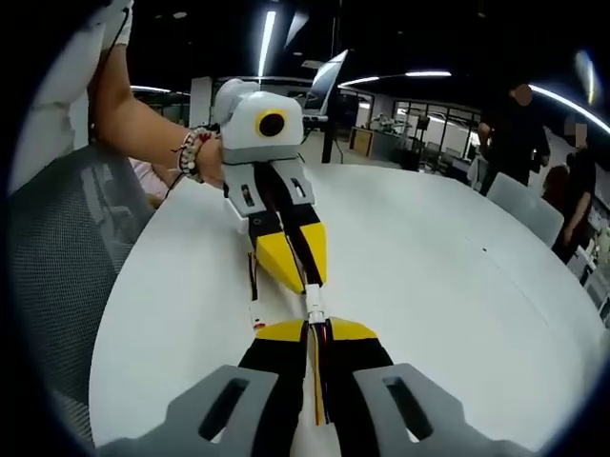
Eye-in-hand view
Measured from the camera, the white connector located at (312, 305) is 13 cm away.
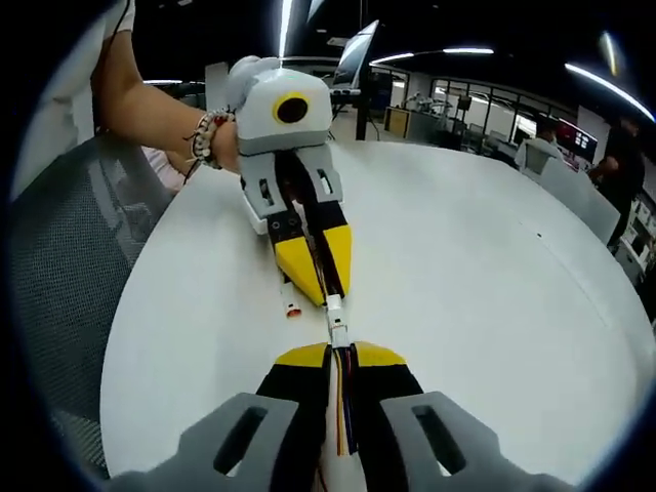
Measured from the camera, the white connector located at (336, 328) is 13 cm away.
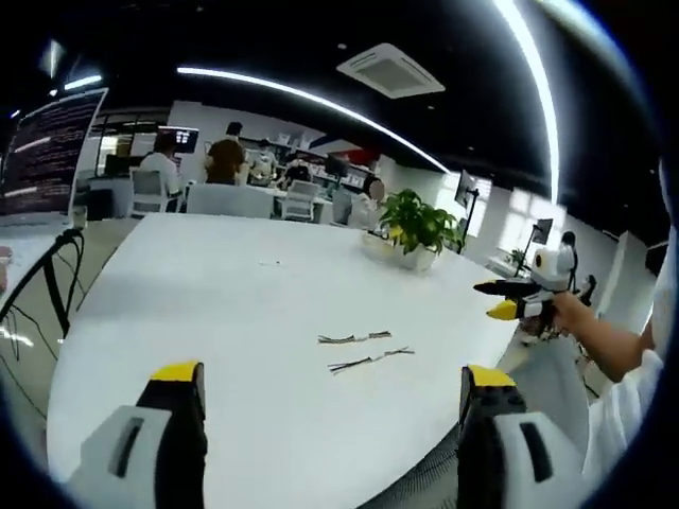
Measured from the camera, the potted plant located at (415, 225) is 85 cm away.
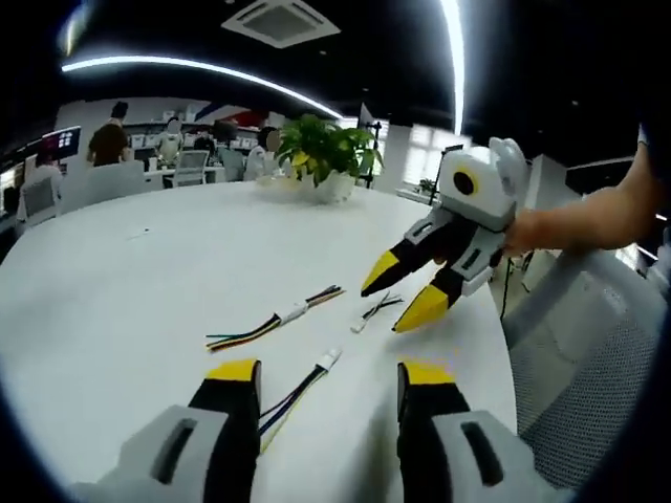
Measured from the camera, the spot at pixel (233, 158) is 213 cm away.
